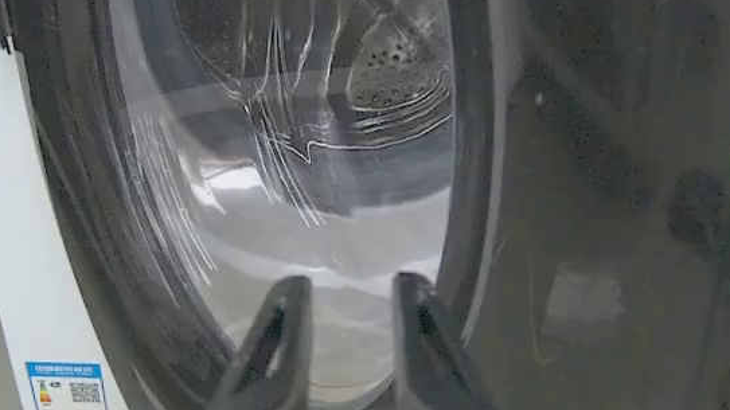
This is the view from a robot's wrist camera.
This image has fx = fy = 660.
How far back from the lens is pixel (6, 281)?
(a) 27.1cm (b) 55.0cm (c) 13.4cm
b
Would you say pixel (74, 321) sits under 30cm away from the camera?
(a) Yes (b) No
b
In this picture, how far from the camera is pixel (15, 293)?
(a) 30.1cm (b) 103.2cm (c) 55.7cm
c
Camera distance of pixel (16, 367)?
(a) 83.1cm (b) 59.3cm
b
